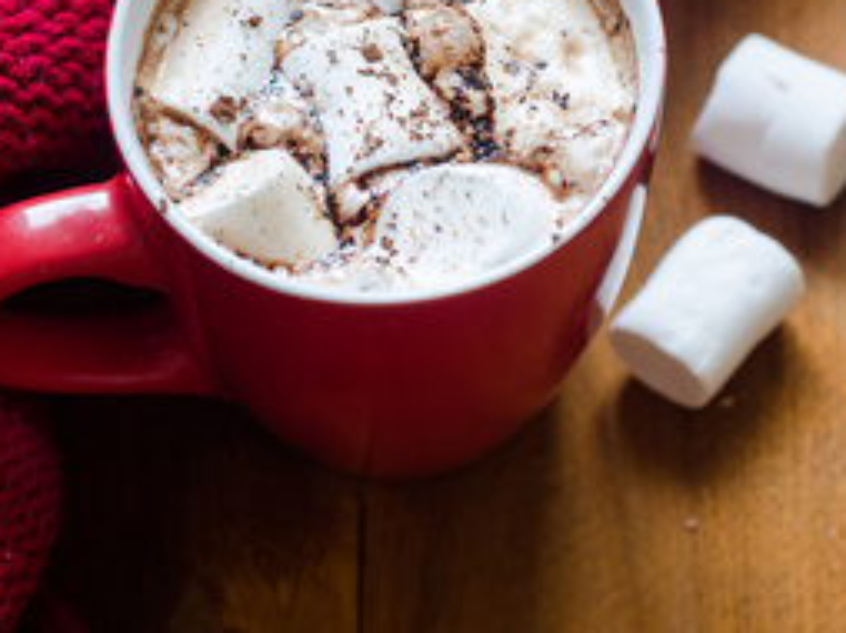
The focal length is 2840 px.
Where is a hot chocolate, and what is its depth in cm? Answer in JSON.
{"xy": [388, 78], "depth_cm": 43.9}
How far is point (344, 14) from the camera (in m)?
0.446
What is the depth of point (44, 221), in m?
0.433
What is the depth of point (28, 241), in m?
0.432
